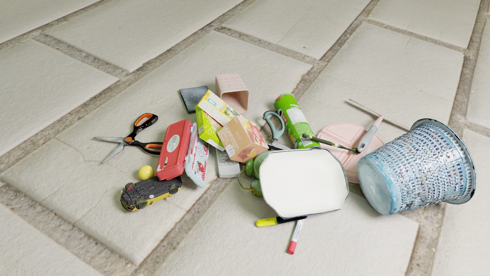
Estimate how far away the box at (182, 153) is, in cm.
92.9
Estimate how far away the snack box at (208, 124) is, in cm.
98.8
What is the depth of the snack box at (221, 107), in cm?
102.4
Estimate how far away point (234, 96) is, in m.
1.07
